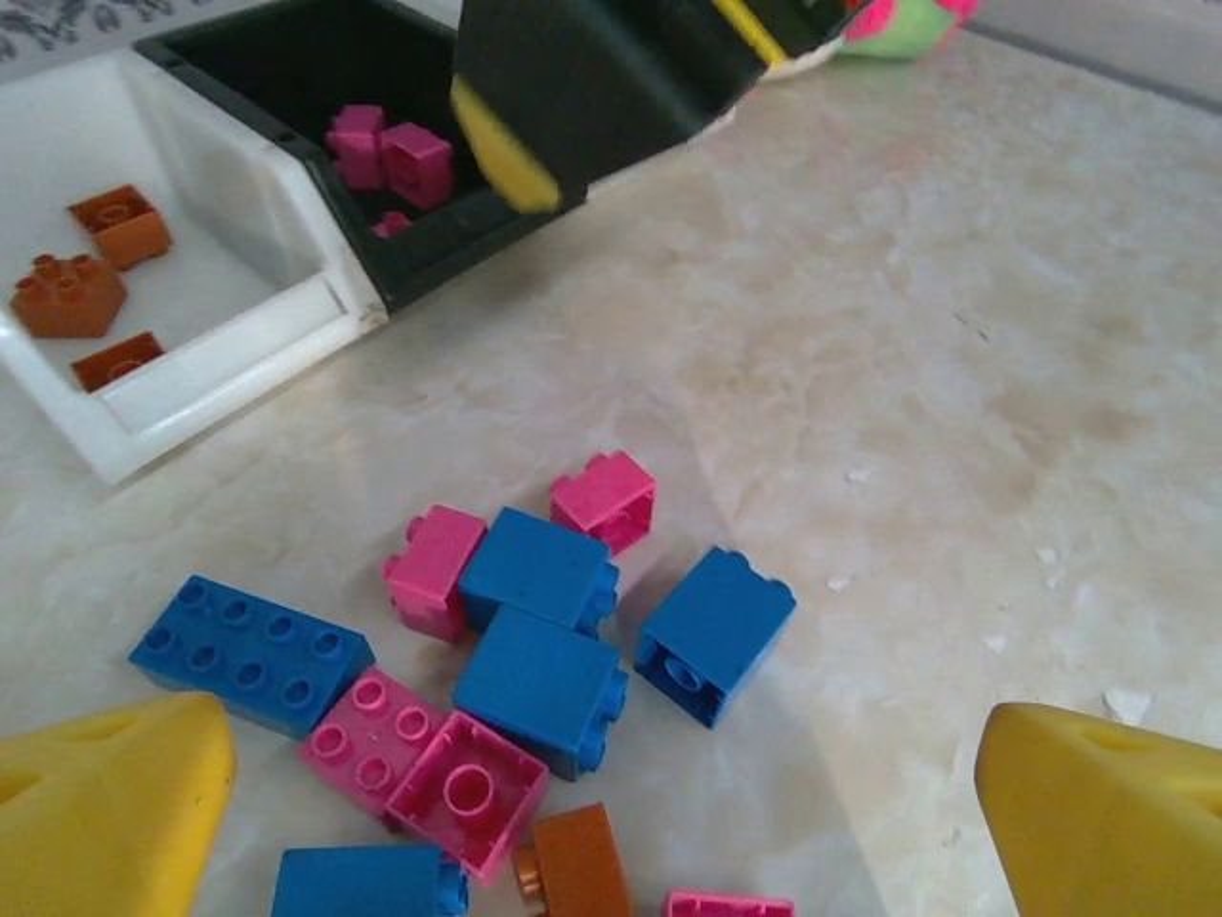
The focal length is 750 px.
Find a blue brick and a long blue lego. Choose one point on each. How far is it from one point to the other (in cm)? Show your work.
Blue brick: at (548, 686), depth ~ 21.0 cm
Long blue lego: at (396, 879), depth ~ 17.8 cm
Gap in the image plane ~ 5.1 cm
Depth gap = 21.0 - 17.8 = 3.2 cm
Total distance = sqrt(gap in the image plane**2 + depth gap**2) = sqrt(5.1**2 + 3.2**2) = 6.0 cm
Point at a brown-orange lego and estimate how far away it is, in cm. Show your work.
Pixel: (569, 870)
Edges: (518, 884), (618, 859)
Apparent size = sqrt((618 - 518)**2 + (884 - 859)**2) = 103 px
Physical size ~ 2.6 cm
Distance from the camera = focal length * physical size / apparent size = 750 * 2.6 / 103 = 18.9 cm
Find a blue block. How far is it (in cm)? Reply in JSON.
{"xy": [277, 663], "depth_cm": 22.4}
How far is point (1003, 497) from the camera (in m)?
0.294
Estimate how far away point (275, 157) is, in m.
0.287
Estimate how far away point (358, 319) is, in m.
0.302
